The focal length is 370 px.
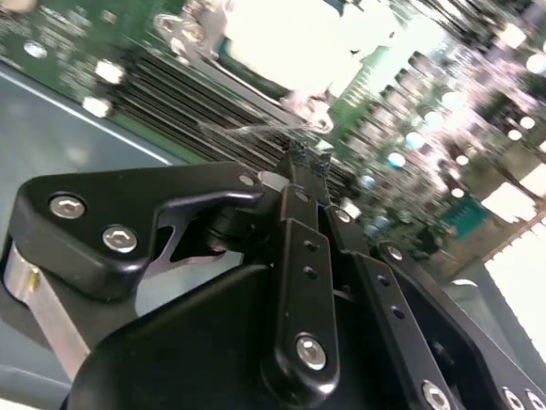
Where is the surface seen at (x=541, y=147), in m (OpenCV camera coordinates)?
(0.141, -0.030, 0.194)

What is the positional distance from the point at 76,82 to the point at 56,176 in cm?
14.4

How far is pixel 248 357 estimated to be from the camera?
0.215 ft

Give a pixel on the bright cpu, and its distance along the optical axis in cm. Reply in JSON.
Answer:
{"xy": [287, 23], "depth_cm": 16.8}

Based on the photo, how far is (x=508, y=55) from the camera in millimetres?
181

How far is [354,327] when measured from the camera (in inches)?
3.29

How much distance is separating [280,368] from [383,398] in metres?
0.023

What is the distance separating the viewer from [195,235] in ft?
0.357

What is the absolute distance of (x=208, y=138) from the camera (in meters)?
0.209

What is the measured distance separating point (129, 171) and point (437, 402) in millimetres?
81

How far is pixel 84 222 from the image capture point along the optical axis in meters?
0.071

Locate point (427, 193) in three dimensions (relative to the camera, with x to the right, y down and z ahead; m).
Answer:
(0.095, -0.007, 0.229)

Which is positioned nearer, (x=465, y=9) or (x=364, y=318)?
(x=364, y=318)

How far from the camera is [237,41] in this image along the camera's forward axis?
6.82 inches

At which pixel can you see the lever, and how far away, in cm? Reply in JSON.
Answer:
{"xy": [237, 88], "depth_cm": 19.3}

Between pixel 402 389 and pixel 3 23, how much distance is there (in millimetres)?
227

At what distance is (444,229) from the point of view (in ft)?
0.791

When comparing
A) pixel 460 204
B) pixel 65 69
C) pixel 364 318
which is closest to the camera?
pixel 364 318

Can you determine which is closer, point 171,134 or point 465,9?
point 465,9
